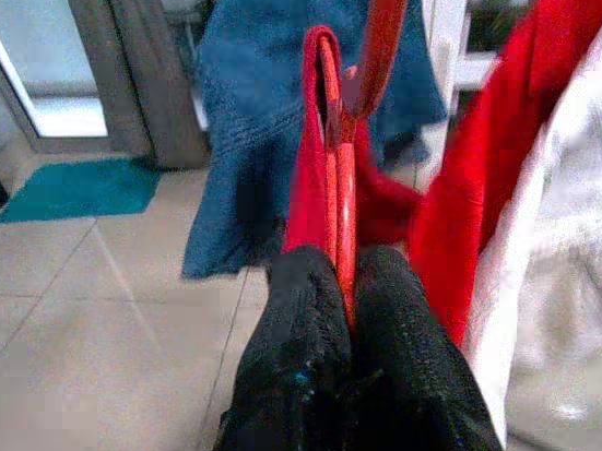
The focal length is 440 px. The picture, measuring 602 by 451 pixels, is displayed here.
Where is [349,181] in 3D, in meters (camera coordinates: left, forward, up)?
(-0.010, 0.092, 0.009)

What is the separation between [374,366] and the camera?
0.06 metres

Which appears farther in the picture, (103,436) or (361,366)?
(103,436)

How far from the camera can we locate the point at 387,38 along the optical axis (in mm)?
61

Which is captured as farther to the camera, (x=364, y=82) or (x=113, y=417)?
(x=113, y=417)

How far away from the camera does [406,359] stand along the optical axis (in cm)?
6.1

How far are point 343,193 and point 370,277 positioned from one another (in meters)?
0.02

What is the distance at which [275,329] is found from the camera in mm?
65

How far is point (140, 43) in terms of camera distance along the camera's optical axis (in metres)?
1.16

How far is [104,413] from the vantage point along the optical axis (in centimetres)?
88.9

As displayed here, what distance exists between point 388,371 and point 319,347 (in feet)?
0.03

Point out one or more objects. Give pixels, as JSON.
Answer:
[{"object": "red hanger", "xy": [334, 171]}]

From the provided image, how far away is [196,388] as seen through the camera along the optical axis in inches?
35.79

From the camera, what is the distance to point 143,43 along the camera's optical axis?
1.16m

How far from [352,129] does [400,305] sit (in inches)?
1.55

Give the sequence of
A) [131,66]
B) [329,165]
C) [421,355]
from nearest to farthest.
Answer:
[421,355]
[329,165]
[131,66]

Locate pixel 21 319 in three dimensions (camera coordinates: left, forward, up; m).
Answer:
(0.682, 1.076, -0.229)

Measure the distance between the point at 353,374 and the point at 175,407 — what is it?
0.93 m
